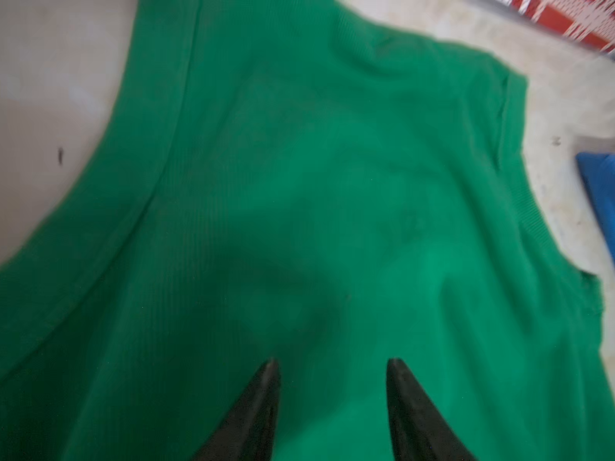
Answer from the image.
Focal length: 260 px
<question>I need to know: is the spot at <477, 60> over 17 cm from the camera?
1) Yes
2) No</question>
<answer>1</answer>
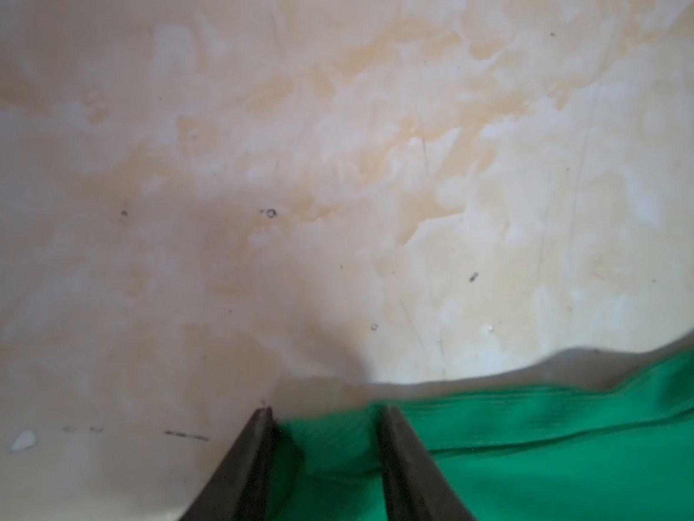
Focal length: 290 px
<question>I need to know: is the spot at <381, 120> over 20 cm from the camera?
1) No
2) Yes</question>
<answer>1</answer>
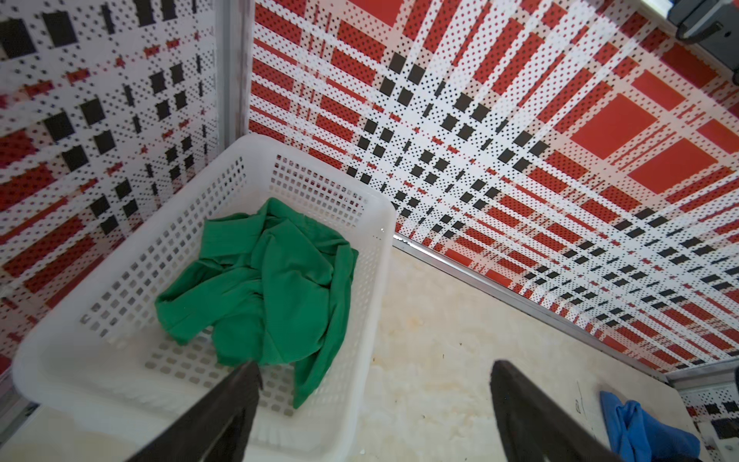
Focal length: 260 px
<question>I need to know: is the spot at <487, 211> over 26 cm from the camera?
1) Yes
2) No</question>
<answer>1</answer>
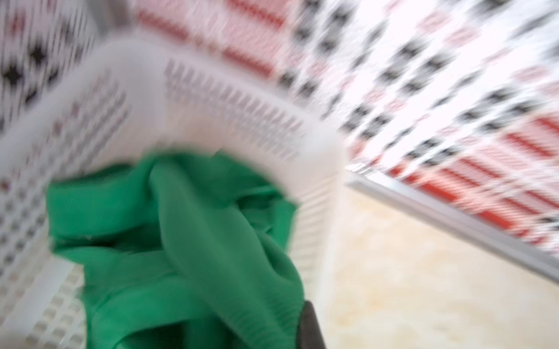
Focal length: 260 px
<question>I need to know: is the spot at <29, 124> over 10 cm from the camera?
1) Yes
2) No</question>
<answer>1</answer>
